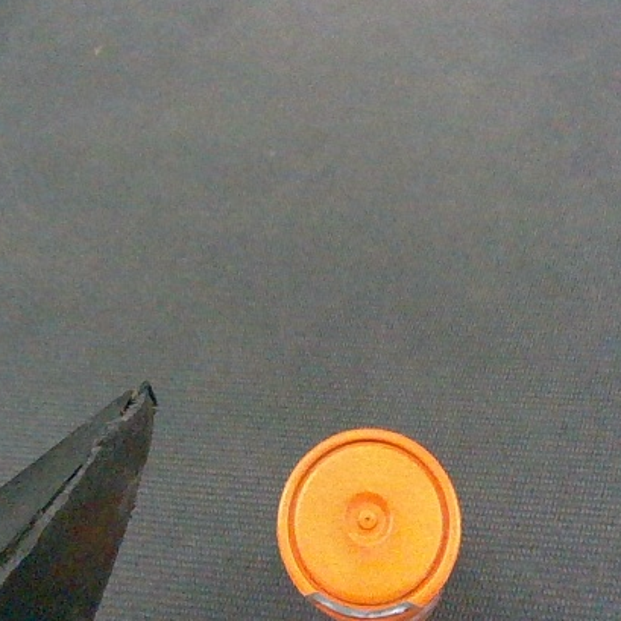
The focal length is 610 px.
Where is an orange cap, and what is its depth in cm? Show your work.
Pixel: (368, 507)
Edges: (278, 518), (460, 518)
Apparent size = 460 − 278 = 182 px
Physical size ≈ 4.6 cm
Depth = focal length × physical size / apparent size = 610 × 4.6 / 182 = 15.4 cm
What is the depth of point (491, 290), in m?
0.290
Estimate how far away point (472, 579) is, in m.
0.216
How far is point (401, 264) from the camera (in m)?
0.305
